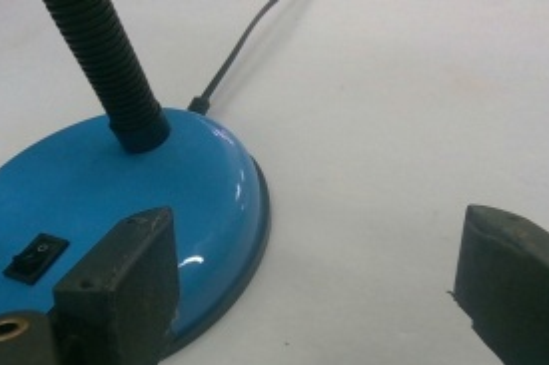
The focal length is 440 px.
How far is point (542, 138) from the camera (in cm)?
20.4
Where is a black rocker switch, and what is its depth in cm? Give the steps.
Pixel: (34, 258)
Edge pixels: (15, 278), (56, 238)
Apparent span = √((56 - 15)² + (278 - 238)²) = 57 px
Actual span ≈ 2.1 cm
Depth = focal length · actual span / apparent span = 440 · 2.1 / 57 = 16.2 cm
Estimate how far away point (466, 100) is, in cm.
23.0
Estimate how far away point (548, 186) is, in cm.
18.5
